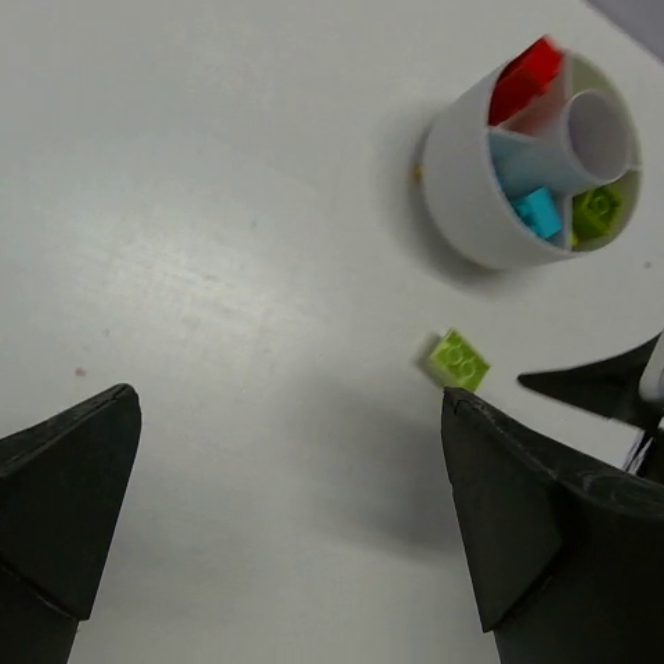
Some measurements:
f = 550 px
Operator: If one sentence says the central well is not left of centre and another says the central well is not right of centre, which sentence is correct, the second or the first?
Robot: the first
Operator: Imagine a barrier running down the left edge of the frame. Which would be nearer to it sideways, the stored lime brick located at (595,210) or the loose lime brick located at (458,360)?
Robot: the loose lime brick
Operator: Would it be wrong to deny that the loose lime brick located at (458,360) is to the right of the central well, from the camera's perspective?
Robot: no
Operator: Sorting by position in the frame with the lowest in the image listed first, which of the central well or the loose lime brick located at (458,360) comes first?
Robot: the loose lime brick
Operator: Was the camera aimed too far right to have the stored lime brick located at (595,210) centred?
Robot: no
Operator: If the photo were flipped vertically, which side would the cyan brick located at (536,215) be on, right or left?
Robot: right
